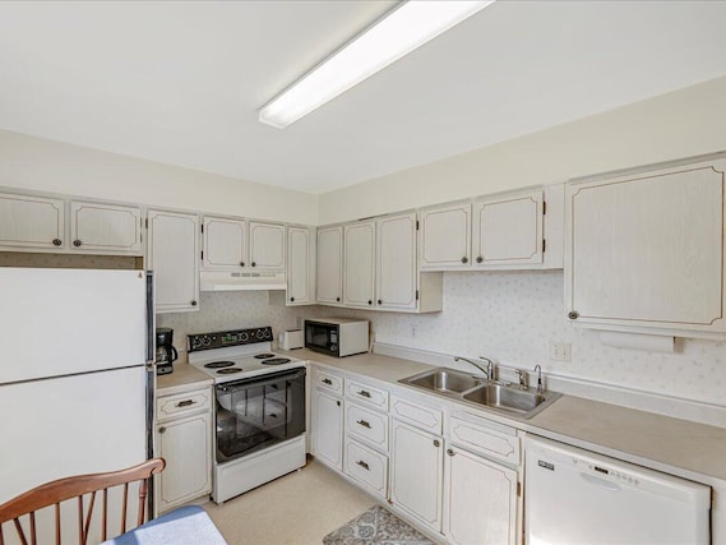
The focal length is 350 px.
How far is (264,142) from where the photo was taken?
2.25 m

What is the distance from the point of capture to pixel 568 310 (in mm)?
1972

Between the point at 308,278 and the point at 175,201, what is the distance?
1374mm

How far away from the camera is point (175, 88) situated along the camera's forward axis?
1.61 meters

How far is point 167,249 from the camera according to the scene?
8.44 ft

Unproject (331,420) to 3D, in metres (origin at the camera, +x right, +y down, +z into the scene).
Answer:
(-0.27, 1.20, 2.85)

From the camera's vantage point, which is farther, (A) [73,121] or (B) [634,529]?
(A) [73,121]

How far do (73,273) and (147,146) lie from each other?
100cm

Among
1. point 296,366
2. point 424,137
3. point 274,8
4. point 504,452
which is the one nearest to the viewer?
point 274,8

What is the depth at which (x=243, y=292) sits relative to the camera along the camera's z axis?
327cm

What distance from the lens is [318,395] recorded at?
297cm

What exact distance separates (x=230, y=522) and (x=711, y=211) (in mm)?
3128

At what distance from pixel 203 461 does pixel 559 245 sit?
268 cm

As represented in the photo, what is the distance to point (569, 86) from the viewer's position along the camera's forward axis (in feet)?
5.42

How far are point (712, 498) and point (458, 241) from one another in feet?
5.33

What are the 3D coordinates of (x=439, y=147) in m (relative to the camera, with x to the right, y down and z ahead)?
(0.51, -0.84, 2.40)

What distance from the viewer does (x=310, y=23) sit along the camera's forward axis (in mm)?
1215

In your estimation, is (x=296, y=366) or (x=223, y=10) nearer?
(x=223, y=10)

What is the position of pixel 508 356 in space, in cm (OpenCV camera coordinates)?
(99, 58, 248)

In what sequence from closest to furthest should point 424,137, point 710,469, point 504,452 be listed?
point 710,469 → point 504,452 → point 424,137

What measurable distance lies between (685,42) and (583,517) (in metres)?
1.95

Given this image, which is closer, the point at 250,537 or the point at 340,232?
the point at 250,537

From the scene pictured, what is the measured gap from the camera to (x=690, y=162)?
1.65 meters
